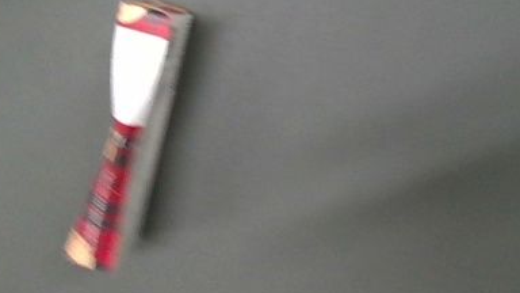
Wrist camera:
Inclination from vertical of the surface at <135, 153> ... 19 deg
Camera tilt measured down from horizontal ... 74 deg
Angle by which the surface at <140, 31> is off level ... 1 deg
